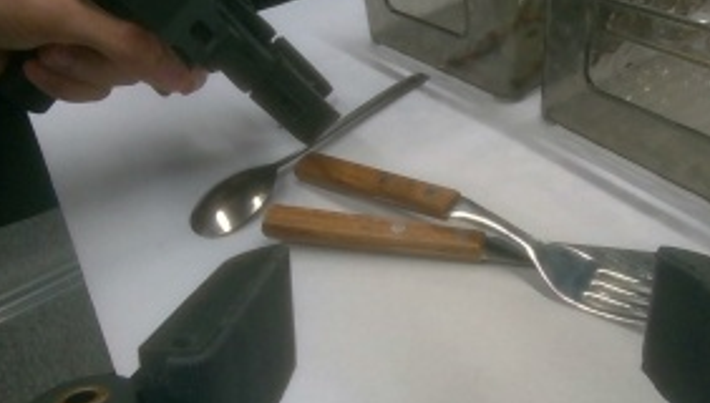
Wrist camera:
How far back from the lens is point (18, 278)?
1336mm
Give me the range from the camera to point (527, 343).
190mm
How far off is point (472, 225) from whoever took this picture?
231mm
